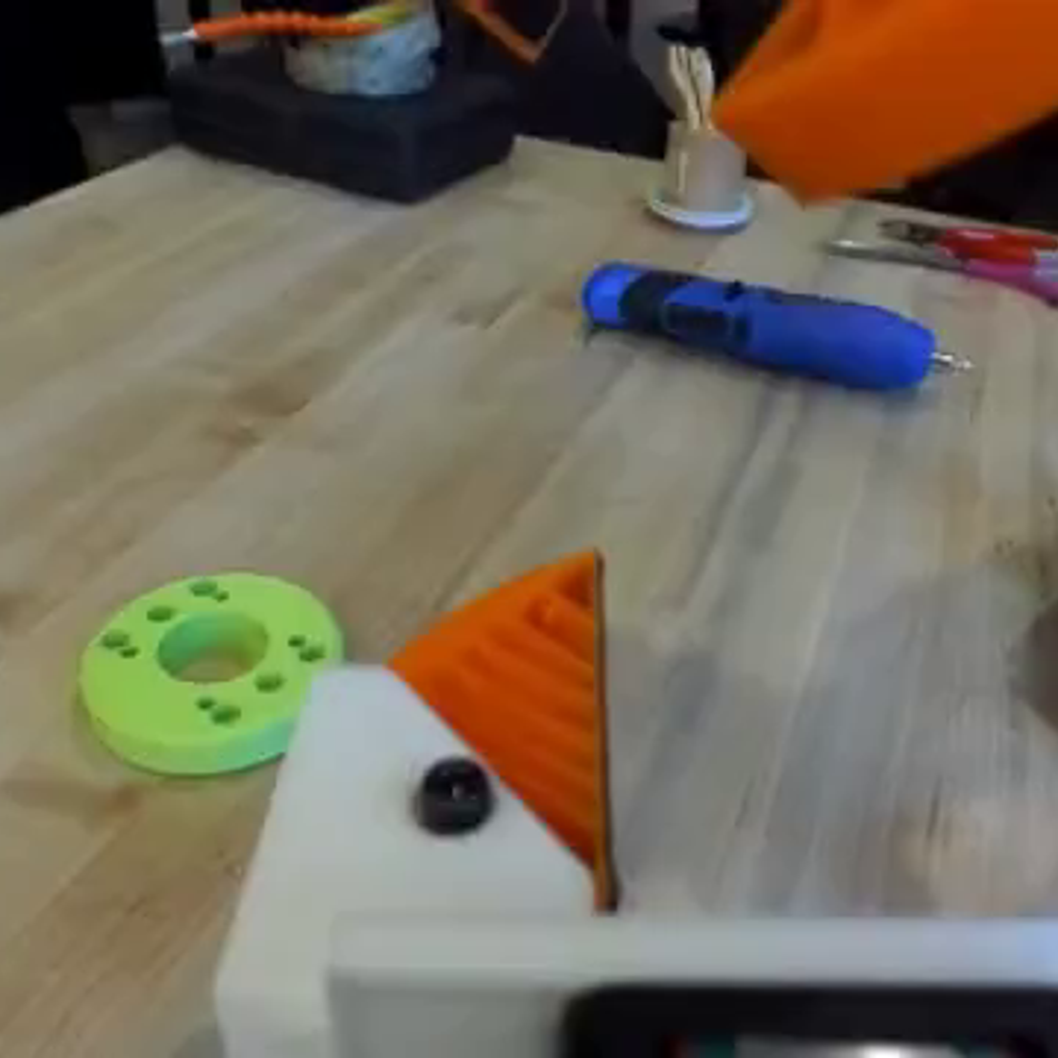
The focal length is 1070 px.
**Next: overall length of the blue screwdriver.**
approximately 237 mm

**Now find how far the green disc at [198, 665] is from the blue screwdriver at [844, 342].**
approximately 381 mm

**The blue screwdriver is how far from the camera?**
approximately 591 mm

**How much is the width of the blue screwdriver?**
approximately 44 mm

